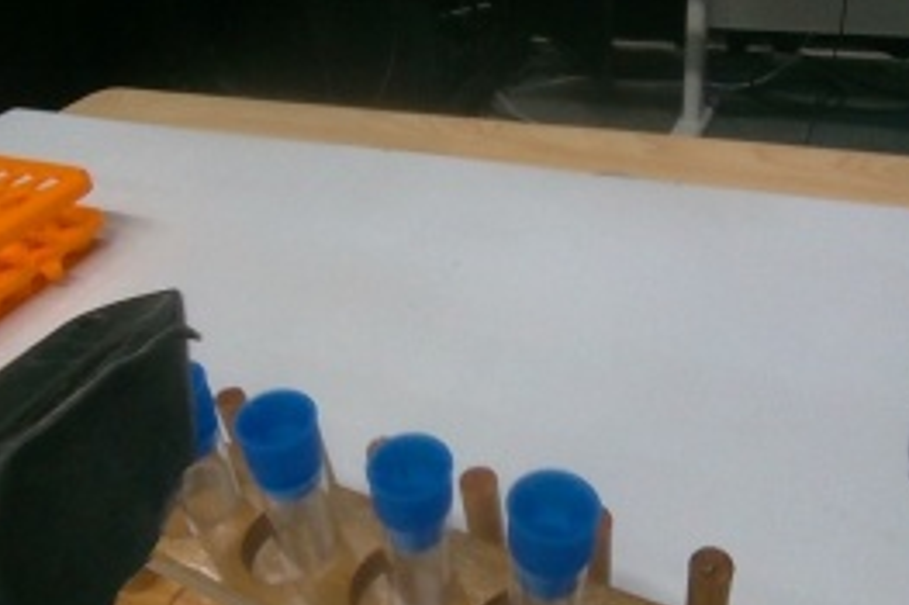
Q: In the real world, how wide is the end blue-capped tube @ x=274, y=426 in inches? Number only.
A: 0.6
Q: So how long's the end blue-capped tube @ x=274, y=426 in inches? Number only.
A: 0.8
